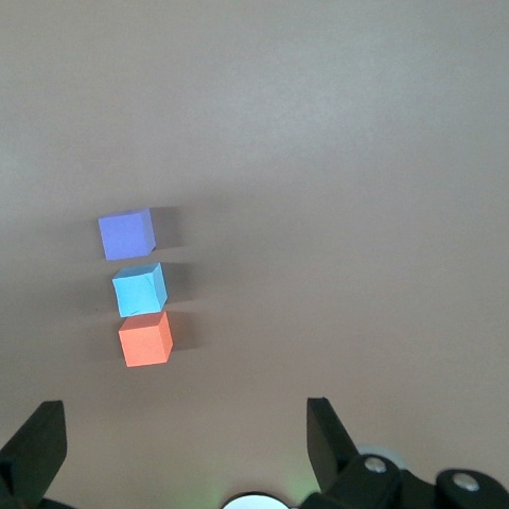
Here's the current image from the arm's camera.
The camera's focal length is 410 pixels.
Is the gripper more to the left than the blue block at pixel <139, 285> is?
no
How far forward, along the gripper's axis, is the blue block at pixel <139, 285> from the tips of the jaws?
42.1 cm
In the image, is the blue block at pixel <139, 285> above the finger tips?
yes
